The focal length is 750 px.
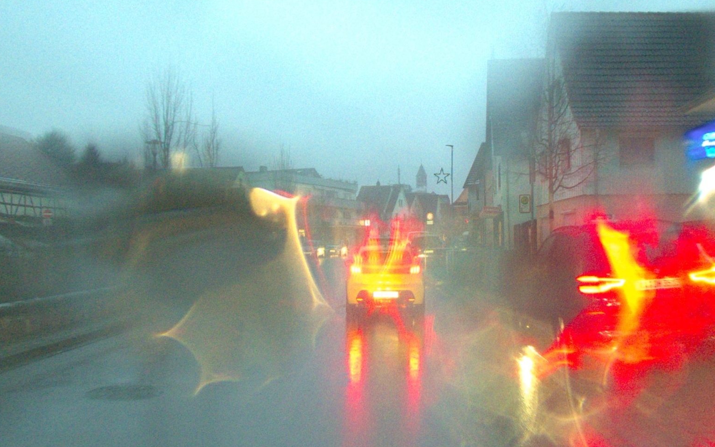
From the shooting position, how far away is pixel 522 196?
109 ft

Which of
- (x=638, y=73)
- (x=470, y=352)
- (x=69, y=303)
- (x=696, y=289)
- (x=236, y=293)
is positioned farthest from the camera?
(x=638, y=73)

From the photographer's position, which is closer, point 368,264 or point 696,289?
point 696,289

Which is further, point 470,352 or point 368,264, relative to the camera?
point 368,264

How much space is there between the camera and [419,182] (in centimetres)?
6844

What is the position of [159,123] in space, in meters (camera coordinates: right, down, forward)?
(-5.62, -2.69, 21.47)

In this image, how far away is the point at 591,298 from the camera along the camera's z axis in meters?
8.37

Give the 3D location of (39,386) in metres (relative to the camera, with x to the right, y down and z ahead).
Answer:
(-3.30, 1.62, 7.87)

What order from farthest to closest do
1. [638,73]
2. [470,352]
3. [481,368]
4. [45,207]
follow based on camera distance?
[45,207]
[638,73]
[470,352]
[481,368]

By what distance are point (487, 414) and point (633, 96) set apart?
22983mm

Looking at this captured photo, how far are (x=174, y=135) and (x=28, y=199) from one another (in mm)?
34727

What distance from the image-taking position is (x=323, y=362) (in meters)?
9.42

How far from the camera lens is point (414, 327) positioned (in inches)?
605

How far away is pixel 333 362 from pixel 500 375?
2.13 m

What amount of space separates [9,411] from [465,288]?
18428mm

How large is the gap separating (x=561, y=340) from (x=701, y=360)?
164 centimetres

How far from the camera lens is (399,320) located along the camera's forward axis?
15.3m

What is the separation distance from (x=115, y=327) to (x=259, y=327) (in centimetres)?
246

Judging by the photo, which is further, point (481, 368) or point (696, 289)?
point (481, 368)

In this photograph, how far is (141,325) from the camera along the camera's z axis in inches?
547

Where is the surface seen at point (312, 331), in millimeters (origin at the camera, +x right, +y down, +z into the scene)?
(-773, 1782, 12947)

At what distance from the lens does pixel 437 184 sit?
68419 millimetres

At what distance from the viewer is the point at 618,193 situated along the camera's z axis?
26.0m
